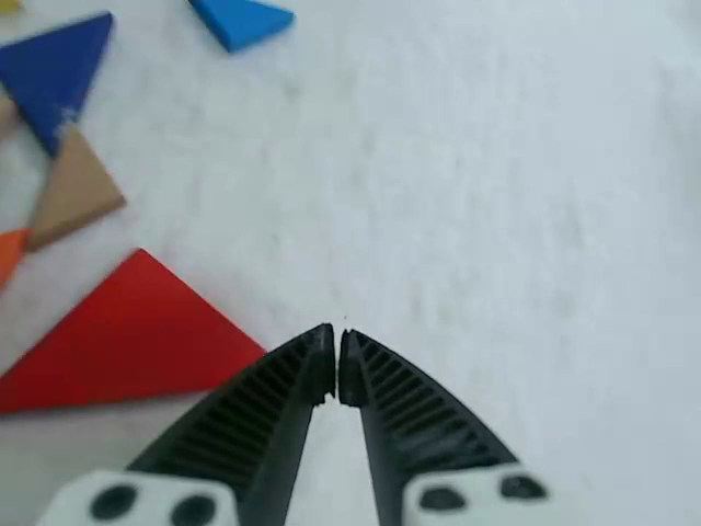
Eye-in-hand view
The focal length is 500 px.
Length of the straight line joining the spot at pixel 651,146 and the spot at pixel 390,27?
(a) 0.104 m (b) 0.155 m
b
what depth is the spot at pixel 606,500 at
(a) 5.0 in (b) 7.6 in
b
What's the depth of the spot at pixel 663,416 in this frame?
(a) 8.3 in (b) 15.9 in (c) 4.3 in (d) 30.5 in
a
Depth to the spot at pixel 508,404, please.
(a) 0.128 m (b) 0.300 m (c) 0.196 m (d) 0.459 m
c
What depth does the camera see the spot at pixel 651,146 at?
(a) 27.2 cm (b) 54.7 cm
a
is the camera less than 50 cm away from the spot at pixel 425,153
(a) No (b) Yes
b
